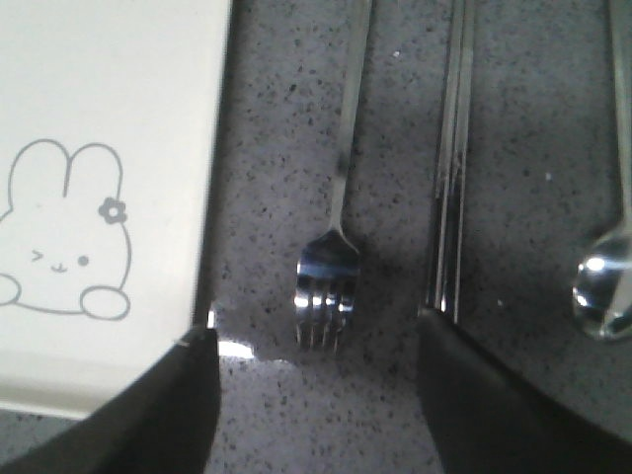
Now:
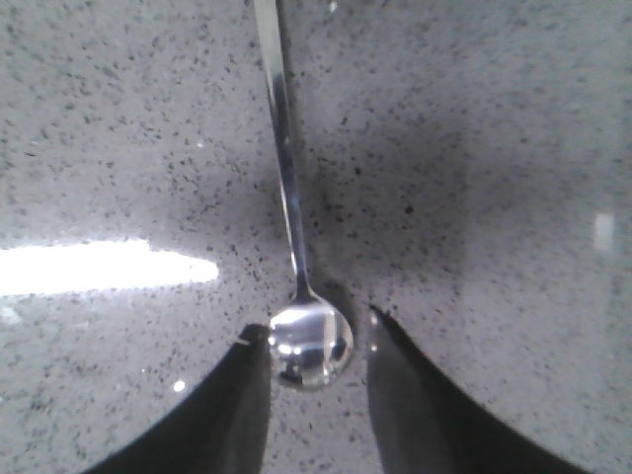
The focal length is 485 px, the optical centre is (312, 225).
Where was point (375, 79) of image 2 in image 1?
out of view
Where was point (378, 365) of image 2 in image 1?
on the gripper
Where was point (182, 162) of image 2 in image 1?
[517, 90]
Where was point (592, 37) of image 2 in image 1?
out of view
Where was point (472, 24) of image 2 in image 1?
out of view
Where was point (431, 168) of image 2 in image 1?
out of view
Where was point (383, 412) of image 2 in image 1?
on the gripper
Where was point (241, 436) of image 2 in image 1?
on the gripper
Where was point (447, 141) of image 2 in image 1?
out of view
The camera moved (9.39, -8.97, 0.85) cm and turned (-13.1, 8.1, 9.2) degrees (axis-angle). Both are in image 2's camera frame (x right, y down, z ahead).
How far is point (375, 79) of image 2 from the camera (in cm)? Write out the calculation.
In image 1: out of view, so can't triangulate
Depth ≈ 19.2 cm
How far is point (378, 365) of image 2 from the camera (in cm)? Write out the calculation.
In image 1: it moves with the camera, so can't triangulate
Depth ≈ 10.1 cm
